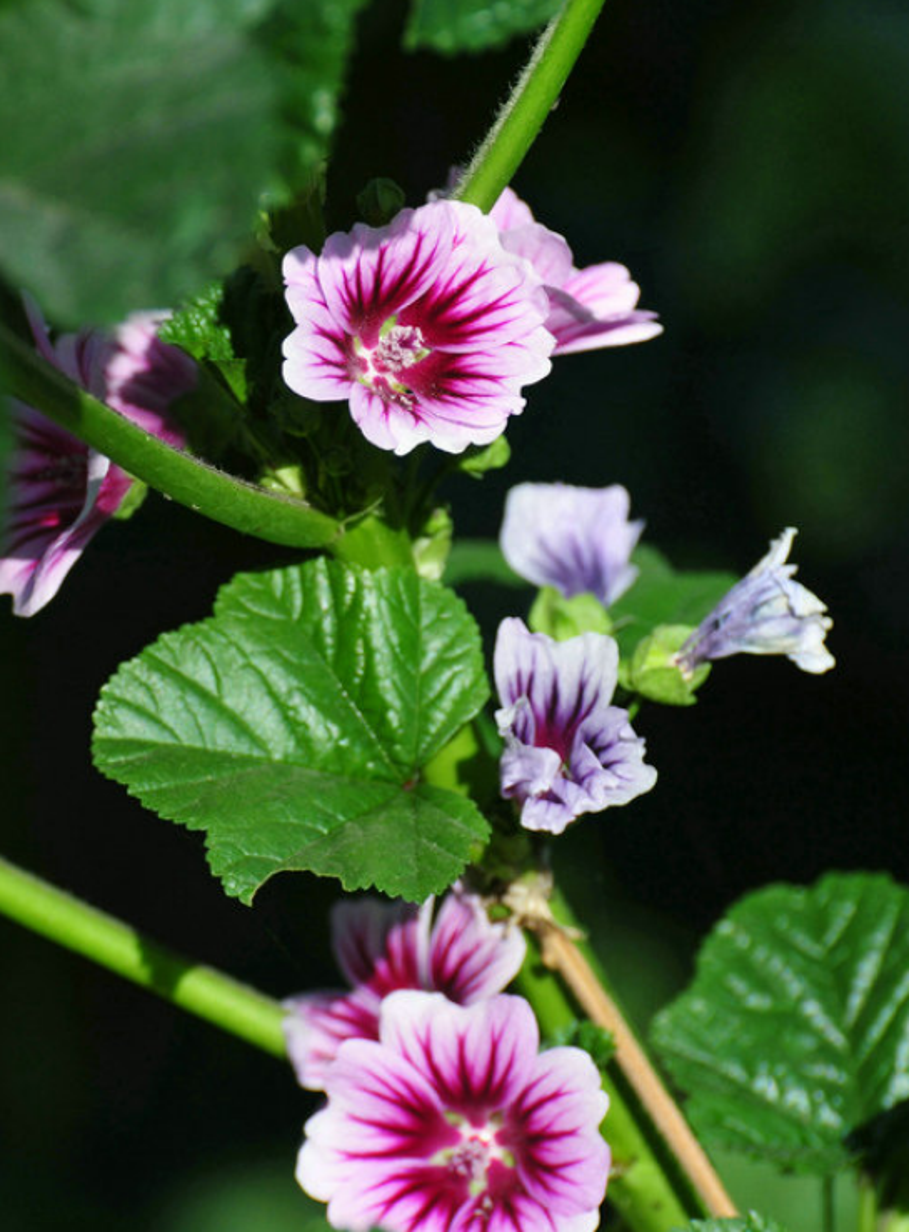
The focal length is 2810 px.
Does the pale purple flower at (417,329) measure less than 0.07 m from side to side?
Yes.
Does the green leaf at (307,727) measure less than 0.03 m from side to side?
No.
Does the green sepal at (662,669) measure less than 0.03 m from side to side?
Yes.
